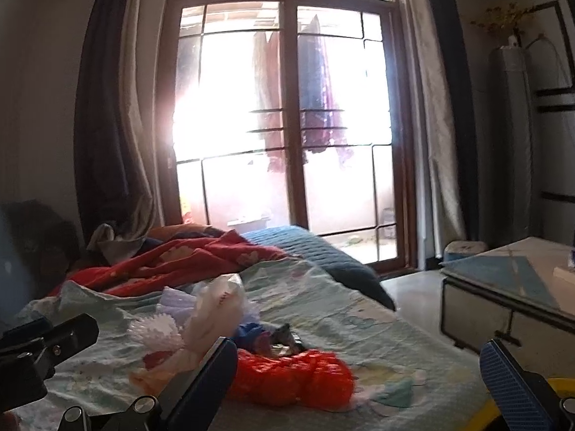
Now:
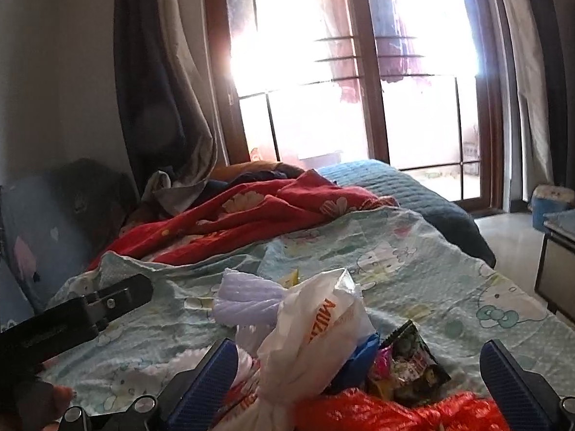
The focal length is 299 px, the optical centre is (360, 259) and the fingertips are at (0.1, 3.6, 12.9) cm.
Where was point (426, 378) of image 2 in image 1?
[293, 351]
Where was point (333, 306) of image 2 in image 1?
[229, 294]
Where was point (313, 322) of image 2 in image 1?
[217, 301]
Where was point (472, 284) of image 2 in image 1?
[343, 304]
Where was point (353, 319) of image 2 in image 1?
[238, 297]
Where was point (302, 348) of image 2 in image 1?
[209, 315]
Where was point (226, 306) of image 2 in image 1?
[165, 308]
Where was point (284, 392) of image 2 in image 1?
[197, 344]
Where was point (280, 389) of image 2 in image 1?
[195, 342]
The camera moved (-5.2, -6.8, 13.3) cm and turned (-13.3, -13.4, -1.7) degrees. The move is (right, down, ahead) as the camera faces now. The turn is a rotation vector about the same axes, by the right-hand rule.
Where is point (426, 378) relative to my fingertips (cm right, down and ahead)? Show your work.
In image 1: (293, 351)
Lens distortion: small
Corrected for the turn = (293, 351) rotated by (13.3, 13.4, 1.7) degrees = (364, 276)
Disparity in y = 276 − 378 = -102 px
Pixels from centre = 276 − 259 = 17 px
Depth = (focal length × move down − pixels from centre × move ahead) ÷ disparity = (299 × (-6.8) − 17 × 13.3) ÷ (-102) = (-2033.2 − 226.1) ÷ (-102) = -2259.3 ÷ (-102) = 22.2 cm
Right of the camera ≈ 5.3 cm
Down from the camera ≈ 9.6 cm
From the fingertips = (right, down, depth) − fingertips = (5.3, 9.6, 22.2) − (0.1, 3.6, 12.9) = (5.2, 6.0, 9.3) cm
If I closed now, would that point be between the fingertips? no
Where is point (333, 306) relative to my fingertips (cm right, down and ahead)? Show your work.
In image 1: (229, 294)
Lens distortion: small
Corrected for the turn = (229, 294) rotated by (13.3, 13.4, 1.7) degrees = (306, 221)
Disparity in y = 221 − 306 = -85 px
Pixels from centre = 221 − 259 = -38 px
Depth = (focal length × move down − pixels from centre × move ahead) ÷ disparity = (299 × (-6.8) − (-38) × 13.3) ÷ (-85) = (-2033.2 − (-505.4)) ÷ (-85) = -1527.8 ÷ (-85) = 18.0 cm
Right of the camera = (x − centre x) × depth ÷ focal length = (333 − 360) × 18.0 ÷ 299 = -1.6 cm
Down from the camera = (y − centre y) × depth ÷ focal length = (306 − 259) × 18.0 ÷ 299 = 2.8 cm
From the fingertips = (right, down, depth) − fingertips = (-1.6, 2.8, 18.0) − (0.1, 3.6, 12.9) = (-1.7, -0.8, 5.1) cm
If I closed now, would that point be between the fingertips? no
